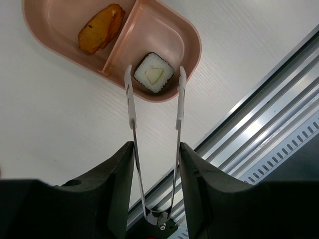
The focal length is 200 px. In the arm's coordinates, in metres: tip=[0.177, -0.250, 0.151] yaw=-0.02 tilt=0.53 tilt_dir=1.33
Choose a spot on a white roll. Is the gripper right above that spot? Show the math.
White roll: pixel (153, 73)
Spot straight below the gripper: (146, 100)
Offset right in the image ~ 0.008 m
Offset up in the image ~ 0.041 m
Image right, in the arm's axes = (cos(yaw), sin(yaw)) = (cos(-0.02), sin(-0.02)) = (1.000, -0.020)
Image up, in the arm's axes = (-sin(yaw), cos(yaw)) = (0.020, 1.000)
Move = offset right * image right + offset up * image up = 0.008 * (1.000, -0.020) + 0.041 * (0.020, 1.000) = (0.009, 0.041) m
Goal = tip + move = (0.177, -0.250) + (0.009, 0.041) = (0.186, -0.209) m
Distance to move = sqrt(0.009**2 + 0.041**2) = 0.042 m
Lined up (within 0.02 m)? 0.042 >= 0.02, so no
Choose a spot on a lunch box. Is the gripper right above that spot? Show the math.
Lunch box: pixel (189, 44)
Spot straight below the gripper: (146, 100)
Offset right in the image ~ 0.055 m
Offset up in the image ~ 0.076 m
Image right, in the arm's axes = (cos(yaw), sin(yaw)) = (cos(-0.02), sin(-0.02)) = (1.000, -0.020)
Image up, in the arm's axes = (-sin(yaw), cos(yaw)) = (0.020, 1.000)
Move = offset right * image right + offset up * image up = 0.055 * (1.000, -0.020) + 0.076 * (0.020, 1.000) = (0.057, 0.075) m
Goal = tip + move = (0.177, -0.250) + (0.057, 0.075) = (0.234, -0.175) m
Distance to move = sqrt(0.057**2 + 0.075**2) = 0.094 m
Lined up (within 0.02 m)? 0.094 >= 0.02, so no
